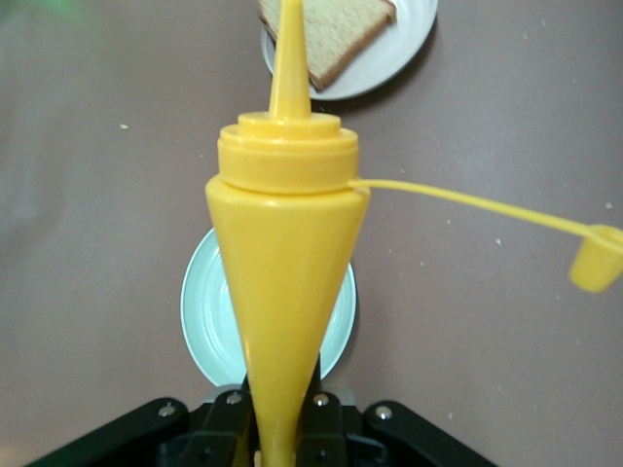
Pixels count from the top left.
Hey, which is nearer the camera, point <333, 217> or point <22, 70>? Point <333, 217>.
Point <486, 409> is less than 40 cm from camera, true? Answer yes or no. Yes.
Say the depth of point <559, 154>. 32.9 cm.
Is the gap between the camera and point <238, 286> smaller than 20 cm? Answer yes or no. Yes.
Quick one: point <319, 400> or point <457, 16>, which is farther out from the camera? Point <457, 16>.
